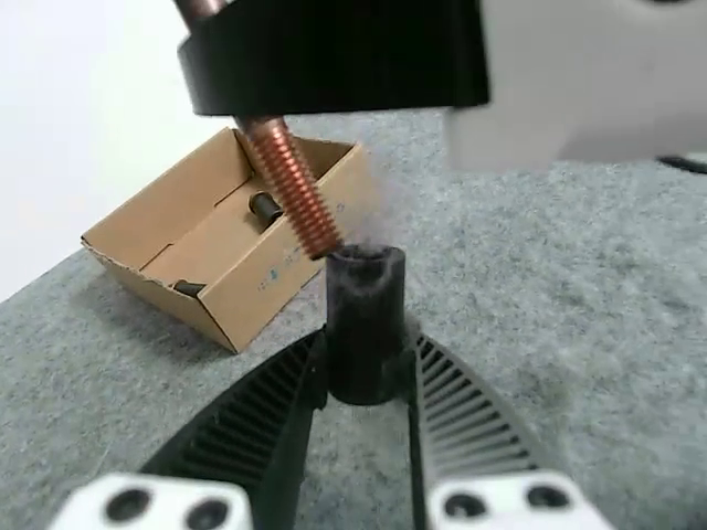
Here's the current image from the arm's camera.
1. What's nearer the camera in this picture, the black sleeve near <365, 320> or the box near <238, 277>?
the black sleeve
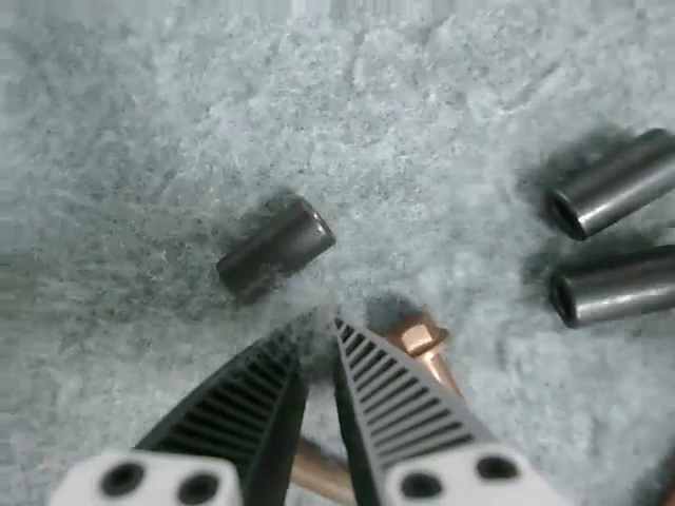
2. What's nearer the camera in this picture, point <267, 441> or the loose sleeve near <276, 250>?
point <267, 441>
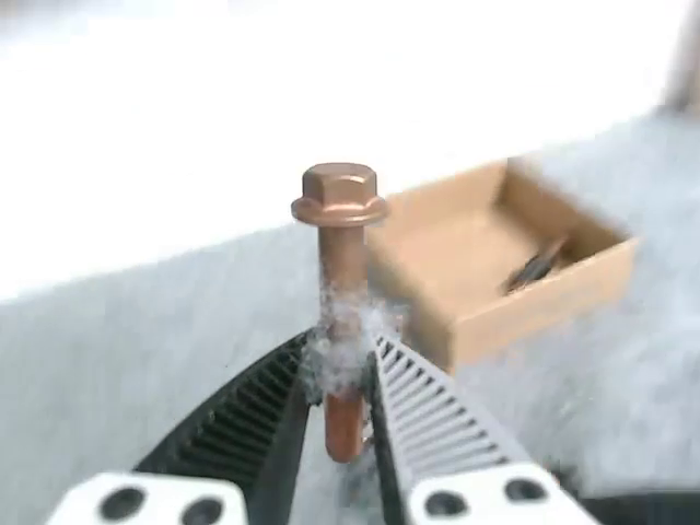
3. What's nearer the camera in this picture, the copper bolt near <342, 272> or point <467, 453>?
point <467, 453>
